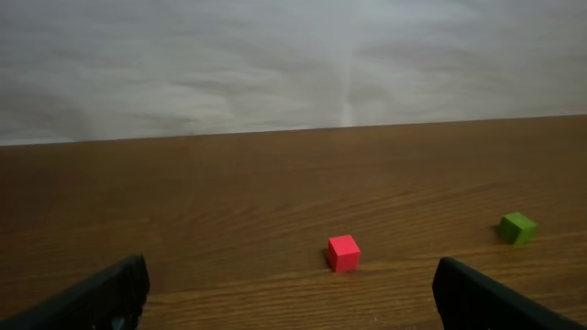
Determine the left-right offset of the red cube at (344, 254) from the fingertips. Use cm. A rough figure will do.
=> 5 cm right.
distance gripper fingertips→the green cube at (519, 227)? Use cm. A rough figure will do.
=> 38 cm.
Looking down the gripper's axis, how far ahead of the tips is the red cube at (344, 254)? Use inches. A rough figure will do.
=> 7 in.
